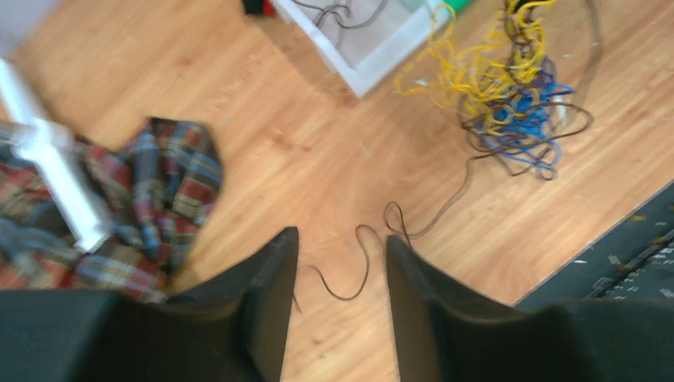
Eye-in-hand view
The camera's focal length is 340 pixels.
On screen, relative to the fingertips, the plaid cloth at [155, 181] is higher.
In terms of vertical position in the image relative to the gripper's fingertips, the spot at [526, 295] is further down.
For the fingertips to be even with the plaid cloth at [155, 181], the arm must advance 16 cm.
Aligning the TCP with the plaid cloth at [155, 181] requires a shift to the left.
